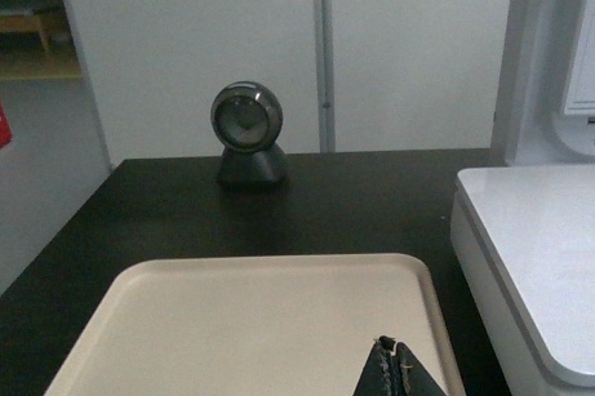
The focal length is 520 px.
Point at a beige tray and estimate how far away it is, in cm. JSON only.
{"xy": [207, 350], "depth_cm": 43.2}
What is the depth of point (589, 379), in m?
0.281
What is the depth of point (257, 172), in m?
0.693
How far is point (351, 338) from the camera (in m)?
0.436
